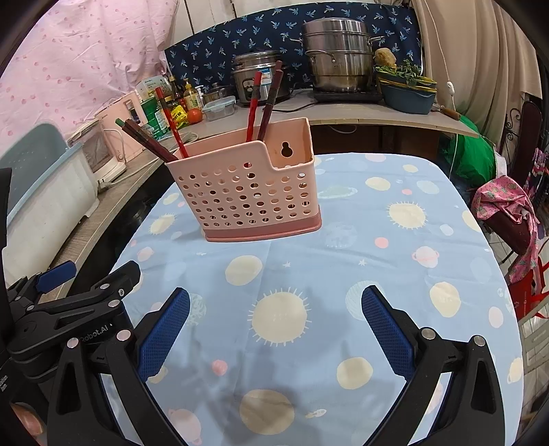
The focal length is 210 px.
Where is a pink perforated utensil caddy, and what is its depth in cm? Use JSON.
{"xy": [250, 191], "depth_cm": 25.7}
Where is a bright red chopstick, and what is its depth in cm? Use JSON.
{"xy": [159, 90], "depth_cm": 22.0}
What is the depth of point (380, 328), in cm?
8.6
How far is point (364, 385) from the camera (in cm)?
14.9
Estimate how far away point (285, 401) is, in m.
0.156
